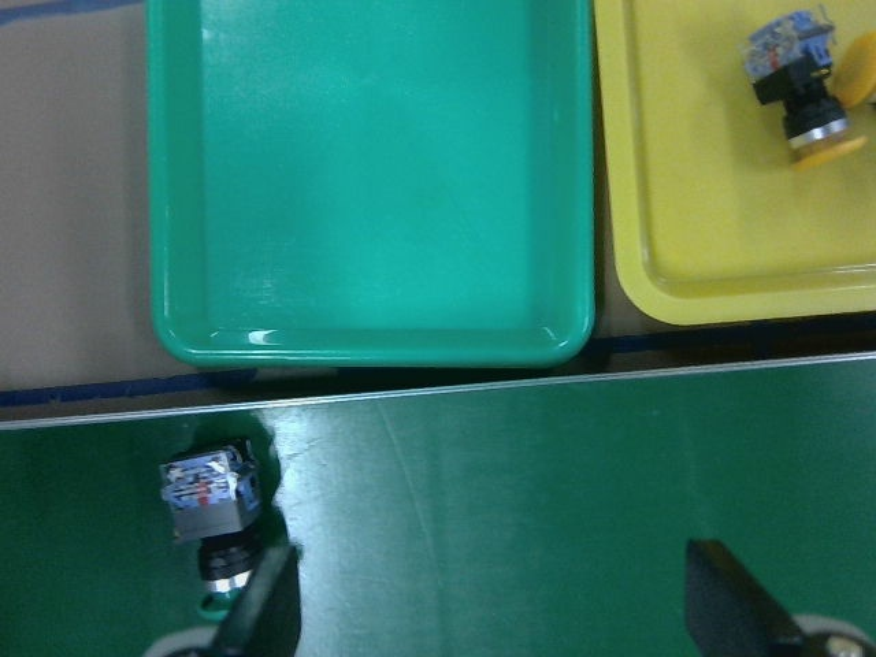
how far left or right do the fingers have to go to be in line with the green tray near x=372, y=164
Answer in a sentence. To be in line with the green tray near x=372, y=164, the fingertips should slide 5.3 centimeters to the left.
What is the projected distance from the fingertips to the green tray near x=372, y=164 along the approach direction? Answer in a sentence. Depth-wise, along the approach, the green tray near x=372, y=164 lies in front of the fingers by 23.5 centimeters.
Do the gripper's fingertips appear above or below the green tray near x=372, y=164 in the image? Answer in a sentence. In the image, the gripper's fingertips are below the green tray near x=372, y=164.
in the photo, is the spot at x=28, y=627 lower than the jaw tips Yes.
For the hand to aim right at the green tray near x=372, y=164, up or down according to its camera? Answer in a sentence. From the wrist cam's viewpoint, getting the tool on the green tray near x=372, y=164 means going up.
